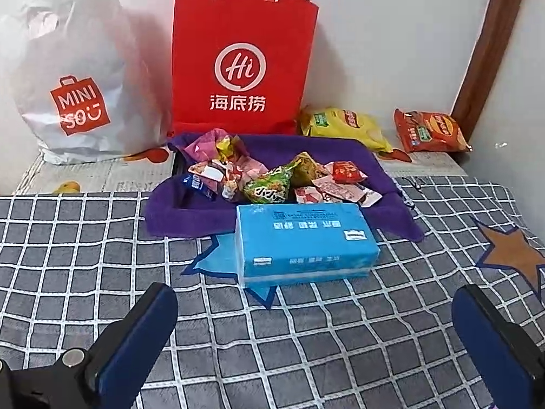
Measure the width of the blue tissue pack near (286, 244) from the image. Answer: 0.093 meters
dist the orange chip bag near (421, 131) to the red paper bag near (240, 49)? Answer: 0.448 meters
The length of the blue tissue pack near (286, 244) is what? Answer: 0.161 meters
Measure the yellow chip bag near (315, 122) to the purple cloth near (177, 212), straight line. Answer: 0.346 meters
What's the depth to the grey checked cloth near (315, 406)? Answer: 0.265 meters
